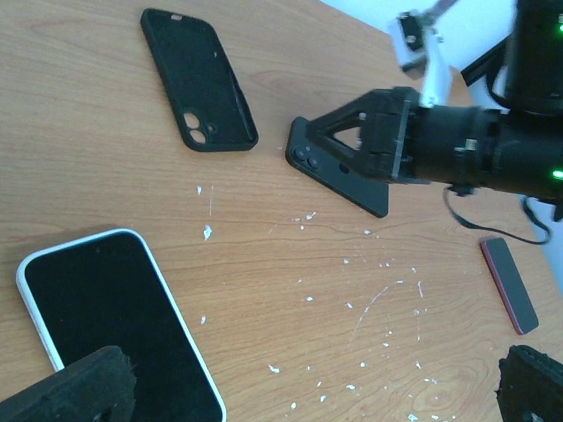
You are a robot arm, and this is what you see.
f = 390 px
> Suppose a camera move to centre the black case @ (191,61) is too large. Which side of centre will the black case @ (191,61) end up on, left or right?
right
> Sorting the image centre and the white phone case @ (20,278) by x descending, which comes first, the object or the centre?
the centre
